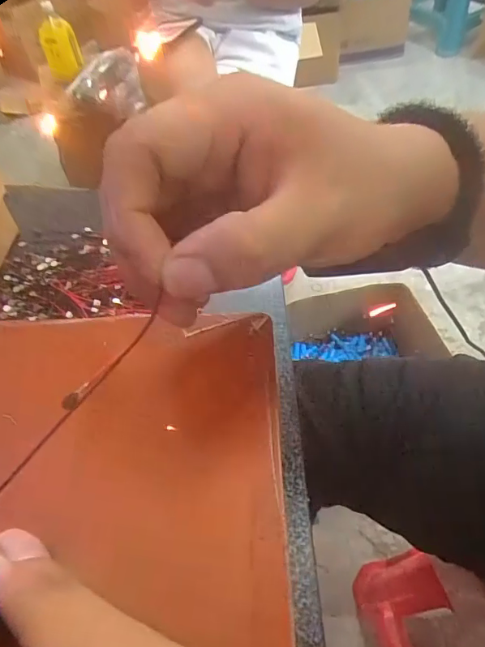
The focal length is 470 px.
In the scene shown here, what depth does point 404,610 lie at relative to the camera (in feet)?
2.17

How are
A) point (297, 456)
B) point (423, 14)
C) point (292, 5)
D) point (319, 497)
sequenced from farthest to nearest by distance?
1. point (423, 14)
2. point (292, 5)
3. point (319, 497)
4. point (297, 456)

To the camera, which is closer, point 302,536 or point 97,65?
point 302,536

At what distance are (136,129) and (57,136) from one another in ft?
4.57

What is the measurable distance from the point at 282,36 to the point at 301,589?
40.71 inches

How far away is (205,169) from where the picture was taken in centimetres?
14.9

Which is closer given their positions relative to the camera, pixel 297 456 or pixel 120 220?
pixel 120 220

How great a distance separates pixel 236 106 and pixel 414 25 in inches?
91.72

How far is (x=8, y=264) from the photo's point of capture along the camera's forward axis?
1.408ft

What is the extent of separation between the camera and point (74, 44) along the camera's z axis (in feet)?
4.26

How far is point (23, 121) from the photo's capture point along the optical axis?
77.43 inches

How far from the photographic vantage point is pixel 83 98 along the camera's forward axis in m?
1.23

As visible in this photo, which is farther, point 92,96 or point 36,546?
point 92,96

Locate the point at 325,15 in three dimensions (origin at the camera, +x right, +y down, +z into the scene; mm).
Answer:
(281, -1040, 1583)

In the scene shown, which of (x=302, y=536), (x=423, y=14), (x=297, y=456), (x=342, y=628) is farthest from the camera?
(x=423, y=14)

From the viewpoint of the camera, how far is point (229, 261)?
137 mm

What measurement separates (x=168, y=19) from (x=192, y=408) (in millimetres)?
949

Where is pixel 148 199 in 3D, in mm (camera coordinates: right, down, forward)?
(-28, -38, 141)

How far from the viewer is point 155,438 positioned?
0.686 feet

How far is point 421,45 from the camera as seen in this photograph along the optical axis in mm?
2091

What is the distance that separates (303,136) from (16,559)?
0.16 metres

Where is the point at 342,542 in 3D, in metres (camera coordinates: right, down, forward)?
(0.198, 0.432, 0.925)
